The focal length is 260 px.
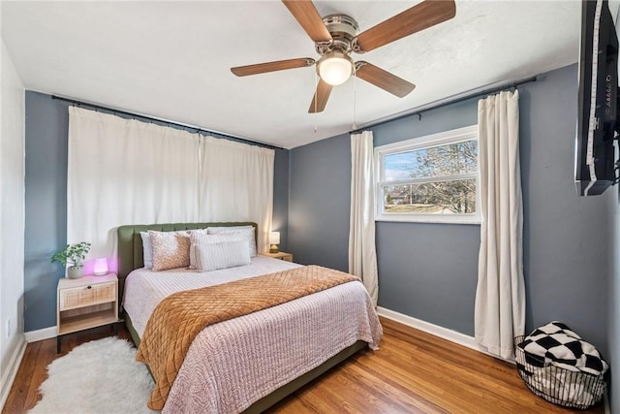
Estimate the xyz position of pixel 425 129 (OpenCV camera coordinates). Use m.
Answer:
(1.30, -0.87, 2.91)

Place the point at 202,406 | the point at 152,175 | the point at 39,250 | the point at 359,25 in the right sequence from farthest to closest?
1. the point at 152,175
2. the point at 39,250
3. the point at 359,25
4. the point at 202,406

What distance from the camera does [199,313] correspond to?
1.61m

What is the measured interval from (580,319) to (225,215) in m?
3.91

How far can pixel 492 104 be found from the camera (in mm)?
2346

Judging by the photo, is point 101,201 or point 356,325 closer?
point 356,325

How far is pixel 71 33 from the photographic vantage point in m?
1.69

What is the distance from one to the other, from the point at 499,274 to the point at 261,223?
10.5 feet

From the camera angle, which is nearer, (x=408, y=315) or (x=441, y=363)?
(x=441, y=363)

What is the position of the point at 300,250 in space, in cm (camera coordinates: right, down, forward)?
(-16, 75, 444)

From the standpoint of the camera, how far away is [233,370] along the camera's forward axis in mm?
1506

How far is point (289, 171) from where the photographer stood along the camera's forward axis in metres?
4.73

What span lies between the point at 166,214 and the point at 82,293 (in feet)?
3.87

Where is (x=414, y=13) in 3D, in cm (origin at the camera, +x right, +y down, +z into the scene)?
(48, -89, 119)

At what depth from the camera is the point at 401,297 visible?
10.1 ft

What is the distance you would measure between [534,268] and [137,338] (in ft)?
11.4

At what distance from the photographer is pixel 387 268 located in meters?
3.23

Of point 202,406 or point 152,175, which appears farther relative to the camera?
point 152,175

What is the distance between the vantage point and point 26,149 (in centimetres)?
251

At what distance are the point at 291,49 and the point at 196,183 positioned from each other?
7.85 feet

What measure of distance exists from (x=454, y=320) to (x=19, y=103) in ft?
15.1

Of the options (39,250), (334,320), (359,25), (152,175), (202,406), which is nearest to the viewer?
(202,406)

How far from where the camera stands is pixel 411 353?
2.41 meters
